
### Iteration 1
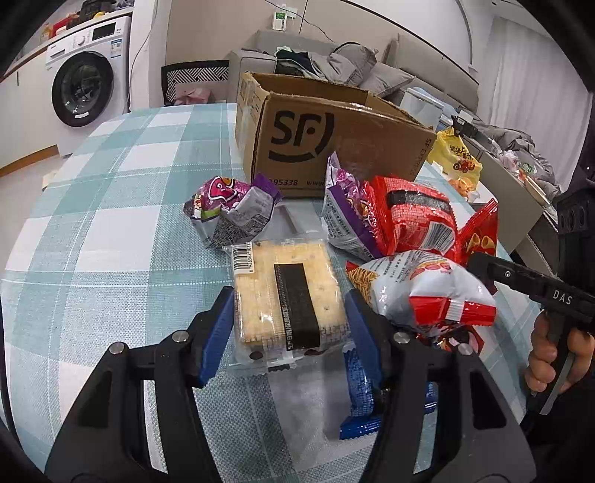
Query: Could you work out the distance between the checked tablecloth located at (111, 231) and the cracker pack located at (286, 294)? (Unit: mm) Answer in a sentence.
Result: I'd say 169 millimeters.
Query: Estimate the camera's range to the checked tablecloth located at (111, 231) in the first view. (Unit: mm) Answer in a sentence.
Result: I'd estimate 160 millimeters.
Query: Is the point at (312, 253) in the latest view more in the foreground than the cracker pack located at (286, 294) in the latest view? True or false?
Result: false

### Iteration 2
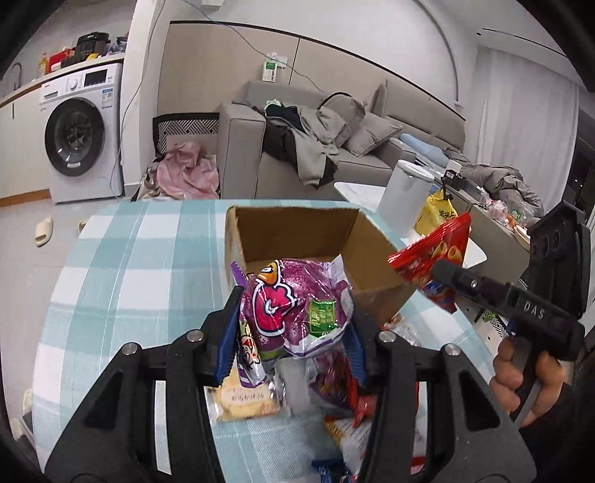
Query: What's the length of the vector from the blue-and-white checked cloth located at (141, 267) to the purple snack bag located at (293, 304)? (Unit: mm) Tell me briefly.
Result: Estimated: 299 millimeters.
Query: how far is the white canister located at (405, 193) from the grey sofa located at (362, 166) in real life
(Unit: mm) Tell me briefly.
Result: roughly 848 millimeters
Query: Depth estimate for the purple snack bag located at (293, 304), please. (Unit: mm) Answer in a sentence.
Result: The purple snack bag located at (293, 304) sits about 95 millimeters away.

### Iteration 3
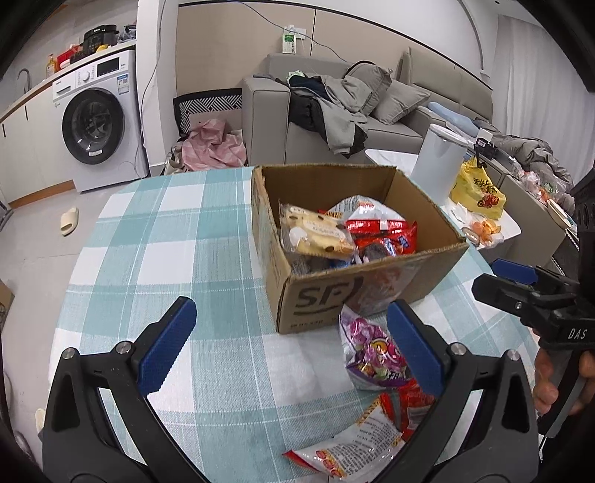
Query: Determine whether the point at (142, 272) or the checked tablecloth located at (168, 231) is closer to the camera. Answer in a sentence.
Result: I'd say the point at (142, 272).
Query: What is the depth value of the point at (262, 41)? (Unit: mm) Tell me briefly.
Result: Roughly 1243 millimeters.
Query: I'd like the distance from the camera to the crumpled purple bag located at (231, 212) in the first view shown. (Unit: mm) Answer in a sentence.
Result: That's 139 millimeters.

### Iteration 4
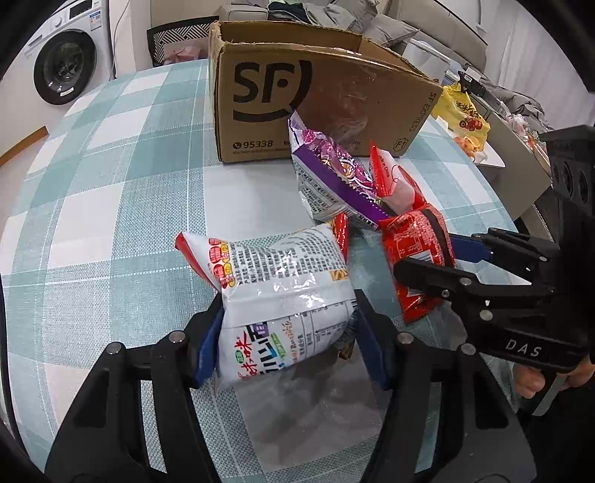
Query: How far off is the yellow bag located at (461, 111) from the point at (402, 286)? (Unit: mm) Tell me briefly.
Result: About 770 millimeters.
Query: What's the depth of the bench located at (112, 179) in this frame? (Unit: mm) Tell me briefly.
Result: Estimated at 158 millimeters.
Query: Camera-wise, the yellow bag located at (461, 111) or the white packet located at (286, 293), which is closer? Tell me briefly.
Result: The white packet, I think.
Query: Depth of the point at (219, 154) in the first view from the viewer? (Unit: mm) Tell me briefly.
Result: Roughly 272 millimeters.

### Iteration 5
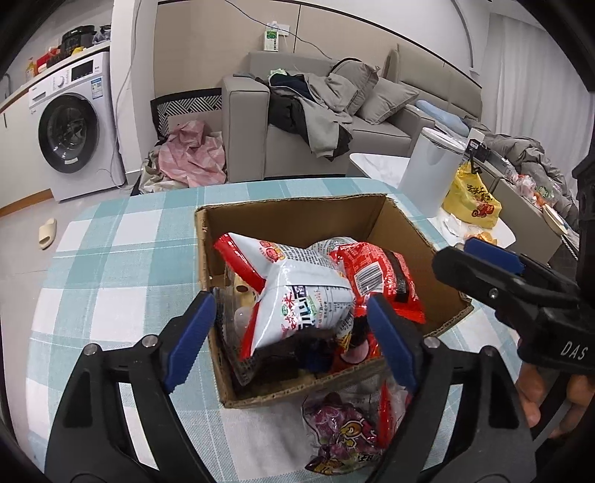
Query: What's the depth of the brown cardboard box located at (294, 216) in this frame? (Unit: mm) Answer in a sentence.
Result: It's 217 millimeters away.
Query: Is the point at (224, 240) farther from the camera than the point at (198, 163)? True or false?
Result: false
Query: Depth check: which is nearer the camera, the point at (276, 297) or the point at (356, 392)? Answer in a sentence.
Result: It looks like the point at (276, 297) is nearer.
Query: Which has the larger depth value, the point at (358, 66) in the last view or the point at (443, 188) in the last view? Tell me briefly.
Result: Looks like the point at (358, 66) in the last view.
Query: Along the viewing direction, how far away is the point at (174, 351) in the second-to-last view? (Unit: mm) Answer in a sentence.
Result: The point at (174, 351) in the second-to-last view sits about 63 millimeters away.
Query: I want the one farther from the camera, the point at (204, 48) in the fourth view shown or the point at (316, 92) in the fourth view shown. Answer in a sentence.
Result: The point at (204, 48) in the fourth view shown is farther.
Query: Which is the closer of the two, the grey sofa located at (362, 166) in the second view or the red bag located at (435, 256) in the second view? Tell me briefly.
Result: The red bag, it seems.
